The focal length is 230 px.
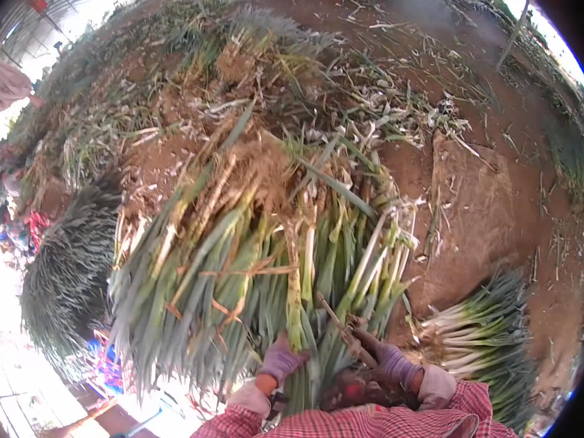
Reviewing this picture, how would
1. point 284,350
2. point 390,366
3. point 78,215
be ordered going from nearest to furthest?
point 390,366
point 284,350
point 78,215

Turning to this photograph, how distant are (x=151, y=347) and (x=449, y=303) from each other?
1550mm

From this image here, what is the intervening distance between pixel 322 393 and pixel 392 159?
1425 mm

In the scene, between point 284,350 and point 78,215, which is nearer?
point 284,350

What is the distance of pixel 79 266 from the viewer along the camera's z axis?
124.2 centimetres

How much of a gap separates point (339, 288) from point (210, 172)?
1.794 feet

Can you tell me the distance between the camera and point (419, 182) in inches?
52.31

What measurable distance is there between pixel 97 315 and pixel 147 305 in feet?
5.66

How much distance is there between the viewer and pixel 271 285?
658 mm

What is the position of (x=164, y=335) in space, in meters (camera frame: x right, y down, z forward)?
(-0.400, 0.370, 0.557)

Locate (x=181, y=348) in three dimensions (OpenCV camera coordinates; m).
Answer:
(-0.340, 0.405, 0.553)

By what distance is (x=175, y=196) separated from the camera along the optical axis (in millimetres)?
699

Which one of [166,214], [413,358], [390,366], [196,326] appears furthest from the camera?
[413,358]

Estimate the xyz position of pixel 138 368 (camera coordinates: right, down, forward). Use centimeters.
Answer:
(-56.9, 56.8, 55.5)

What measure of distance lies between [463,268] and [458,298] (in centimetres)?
20.2

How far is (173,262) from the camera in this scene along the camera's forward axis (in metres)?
0.58

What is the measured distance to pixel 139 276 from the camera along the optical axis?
2.125 ft

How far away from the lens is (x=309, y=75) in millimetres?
1701

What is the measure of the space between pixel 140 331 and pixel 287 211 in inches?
25.53

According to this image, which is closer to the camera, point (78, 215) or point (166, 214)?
point (166, 214)

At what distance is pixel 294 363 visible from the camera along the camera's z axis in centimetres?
38.5

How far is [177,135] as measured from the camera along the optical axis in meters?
1.64

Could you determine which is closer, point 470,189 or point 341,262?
point 341,262
